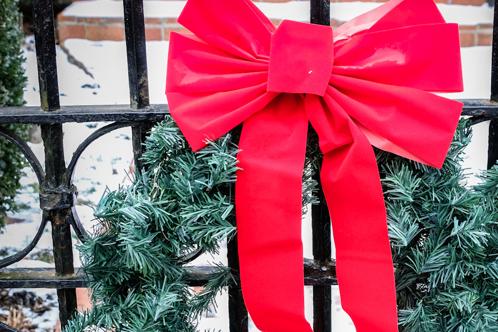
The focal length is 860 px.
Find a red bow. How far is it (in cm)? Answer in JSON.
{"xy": [269, 180], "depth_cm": 90.3}
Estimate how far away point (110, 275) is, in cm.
93.5
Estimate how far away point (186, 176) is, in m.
0.901
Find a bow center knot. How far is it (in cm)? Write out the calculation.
Pixel: (300, 58)
Edges: (291, 92), (309, 24)
Apparent size = sqrt((309 - 291)^2 + (92 - 24)^2) = 70 px
Real size ≈ 7.4 cm
Distance = focal length * real size / apparent size = 860 * 7.4 / 70 = 90.9 cm
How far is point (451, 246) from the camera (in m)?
0.917
